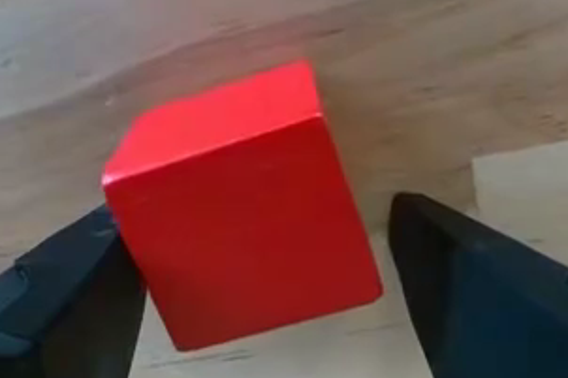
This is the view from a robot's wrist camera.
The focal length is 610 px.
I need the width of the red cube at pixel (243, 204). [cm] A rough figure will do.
3
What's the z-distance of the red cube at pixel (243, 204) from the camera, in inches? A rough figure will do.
3
